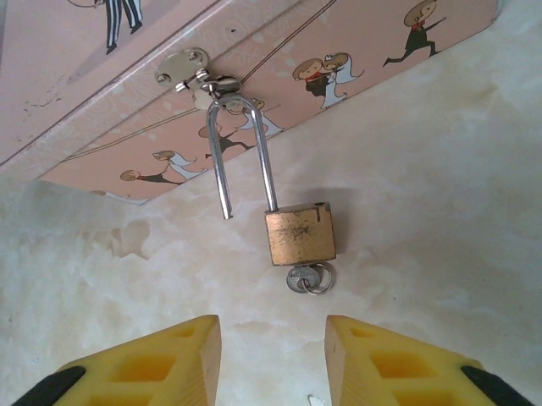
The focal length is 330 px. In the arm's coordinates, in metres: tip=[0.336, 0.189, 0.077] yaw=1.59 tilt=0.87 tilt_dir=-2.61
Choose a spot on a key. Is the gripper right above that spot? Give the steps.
Key: pixel (302, 277)
Spot straight below the gripper: (347, 320)
Offset right in the image ≈ -0.021 m
Offset up in the image ≈ 0.019 m
Image right, in the arm's axes = (cos(yaw), sin(yaw)) = (cos(1.59), sin(1.59)) = (-0.019, 1.000)
Image up, in the arm's axes = (-sin(yaw), cos(yaw)) = (-1.000, -0.019)
Move = offset right × image right + offset up × image up = -0.021 × (-0.019, 1.000) + 0.019 × (-1.000, -0.019) = (-0.019, -0.021) m
Goal = tip + move = (0.336, 0.189) + (-0.019, -0.021) = (0.317, 0.168) m
Length of the move = √((-0.019)² + (-0.021)²) = 0.028 m
Lined up (within 0.02 m)? 0.028 ≥ 0.02, so no
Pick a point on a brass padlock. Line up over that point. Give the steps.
Brass padlock: pixel (301, 234)
Spot straight below the gripper: (347, 320)
Offset right in the image ≈ -0.010 m
Offset up in the image ≈ 0.036 m
Image right, in the arm's axes = (cos(yaw), sin(yaw)) = (cos(1.59), sin(1.59)) = (-0.019, 1.000)
Image up, in the arm's axes = (-sin(yaw), cos(yaw)) = (-1.000, -0.019)
Move = offset right × image right + offset up × image up = -0.010 × (-0.019, 1.000) + 0.036 × (-1.000, -0.019) = (-0.036, -0.011) m
Goal = tip + move = (0.336, 0.189) + (-0.036, -0.011) = (0.300, 0.178) m
Length of the move = √((-0.036)² + (-0.011)²) = 0.038 m
Already lined up (within 0.02 m)? 0.038 ≥ 0.02, so no
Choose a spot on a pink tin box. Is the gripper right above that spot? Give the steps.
Pink tin box: pixel (77, 76)
Spot straight below the gripper: (347, 320)
Offset right in the image ≈ -0.084 m
Offset up in the image ≈ 0.103 m
Image right, in the arm's axes = (cos(yaw), sin(yaw)) = (cos(1.59), sin(1.59)) = (-0.019, 1.000)
Image up, in the arm's axes = (-sin(yaw), cos(yaw)) = (-1.000, -0.019)
Move = offset right × image right + offset up × image up = -0.084 × (-0.019, 1.000) + 0.103 × (-1.000, -0.019) = (-0.101, -0.086) m
Goal = tip + move = (0.336, 0.189) + (-0.101, -0.086) = (0.235, 0.103) m
Length of the move = √((-0.101)² + (-0.086)²) = 0.133 m
Lined up (within 0.02 m)? 0.133 ≥ 0.02, so no
